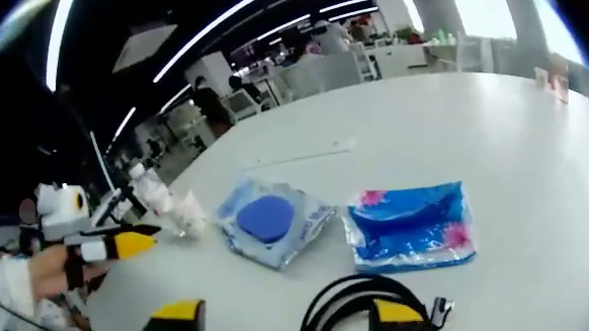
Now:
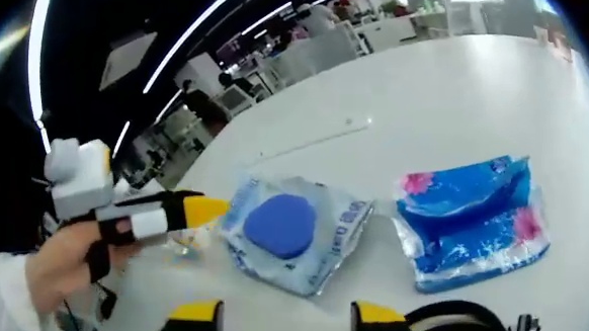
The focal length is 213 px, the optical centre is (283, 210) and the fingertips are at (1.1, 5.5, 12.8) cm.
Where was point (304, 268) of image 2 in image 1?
[279, 249]
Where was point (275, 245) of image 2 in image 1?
[260, 232]
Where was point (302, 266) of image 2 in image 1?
[277, 248]
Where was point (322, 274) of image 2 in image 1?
[290, 253]
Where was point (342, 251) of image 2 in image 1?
[306, 238]
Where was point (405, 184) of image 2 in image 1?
[362, 197]
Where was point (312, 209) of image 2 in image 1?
[291, 208]
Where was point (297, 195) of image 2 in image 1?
[281, 197]
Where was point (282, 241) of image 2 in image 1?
[265, 229]
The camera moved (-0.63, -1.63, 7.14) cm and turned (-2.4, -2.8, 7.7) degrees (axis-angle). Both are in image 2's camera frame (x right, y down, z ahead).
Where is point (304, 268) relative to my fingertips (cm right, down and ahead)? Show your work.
In image 1: (279, 249)
Lens distortion: small
Corrected for the turn = (279, 249) rotated by (2.4, 2.8, -7.7) degrees = (294, 239)
Shift in y = 239 − 268 = -29 px
Pixels from centre = 239 − 210 = 29 px
Depth = (focal length × move down − pixels from centre × move ahead) / shift = (213 × (-1.63) − 29 × 7.14) / (-29) = (-347.19 − 207.06) / (-29) = -554.25 / (-29) = 19.1 cm
Right of the camera ≈ 1.9 cm
Down from the camera ≈ 5.4 cm
From the fingertips = (right, down, depth) − fingertips = (1.9, 5.4, 19.1) − (1.1, 5.5, 12.8) = (0.8, -0.1, 6.3) cm
Between the fingers? no
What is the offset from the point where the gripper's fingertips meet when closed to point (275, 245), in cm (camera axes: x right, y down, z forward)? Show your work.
In image 1: (260, 232)
Lens distortion: small
Corrected for the turn = (260, 232) rotated by (2.4, 2.8, -7.7) degrees = (273, 225)
Shift in y = 225 − 245 = -20 px
Pixels from centre = 225 − 210 = 15 px
Depth = (focal length × move down − pixels from centre × move ahead) / shift = (213 × (-1.63) − 15 × 7.14) / (-20) = (-347.19 − 107.1) / (-20) = -454.29 / (-20) = 22.7 cm
Right of the camera = (x − centre x) × depth / focal length = (275 − 283) × 22.7 / 213 = -0.9 cm
Down from the camera = (y − centre y) × depth / focal length = (245 − 210) × 22.7 / 213 = 3.7 cm
From the fingertips = (right, down, depth) − fingertips = (-0.9, 3.7, 22.7) − (1.1, 5.5, 12.8) = (-2.0, -1.8, 9.9) cm
Between the fingers? no
